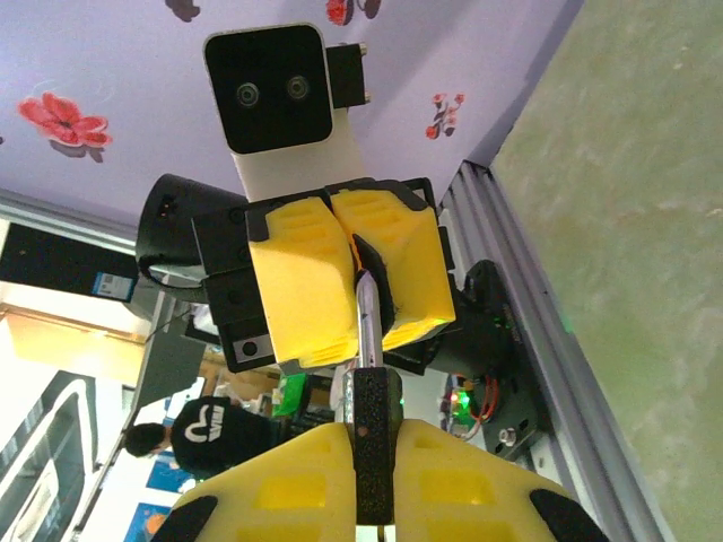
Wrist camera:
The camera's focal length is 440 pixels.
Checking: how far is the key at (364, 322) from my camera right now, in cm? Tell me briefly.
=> About 9.4 cm from the camera.
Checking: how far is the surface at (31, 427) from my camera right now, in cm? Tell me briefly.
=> About 345.2 cm from the camera.
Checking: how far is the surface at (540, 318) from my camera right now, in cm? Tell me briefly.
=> About 37.0 cm from the camera.
